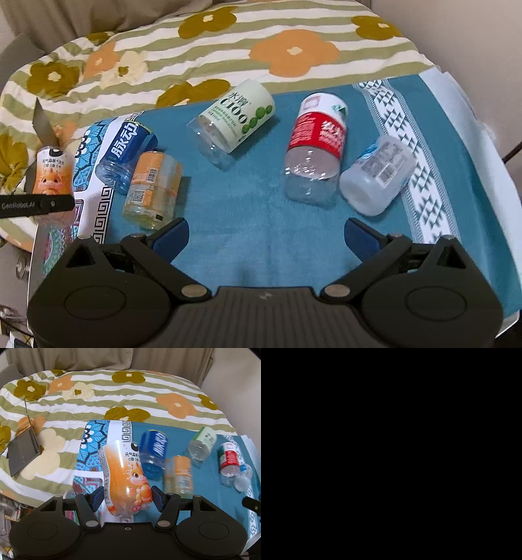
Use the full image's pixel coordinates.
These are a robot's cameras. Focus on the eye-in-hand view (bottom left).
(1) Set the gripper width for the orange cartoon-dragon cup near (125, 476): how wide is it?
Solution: 2 in.
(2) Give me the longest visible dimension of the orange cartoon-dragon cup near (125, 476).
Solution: 3 in.
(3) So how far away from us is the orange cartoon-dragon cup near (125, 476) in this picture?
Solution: 5 in.
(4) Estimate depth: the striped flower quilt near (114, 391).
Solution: 28 in.
